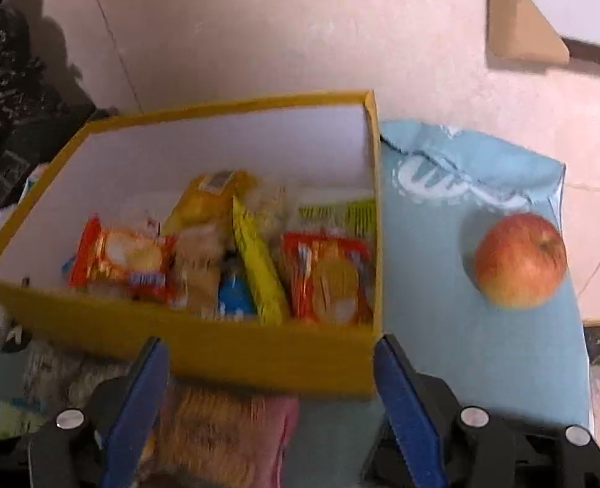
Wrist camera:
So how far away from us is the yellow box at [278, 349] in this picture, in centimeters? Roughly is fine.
Around 20 cm
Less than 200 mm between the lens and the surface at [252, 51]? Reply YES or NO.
NO
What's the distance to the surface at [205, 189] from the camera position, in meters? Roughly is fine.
Around 0.36 m
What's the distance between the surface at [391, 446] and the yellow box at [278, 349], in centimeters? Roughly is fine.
Around 11 cm
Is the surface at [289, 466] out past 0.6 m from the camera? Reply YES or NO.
NO
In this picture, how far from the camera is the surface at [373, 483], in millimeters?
Around 219 mm
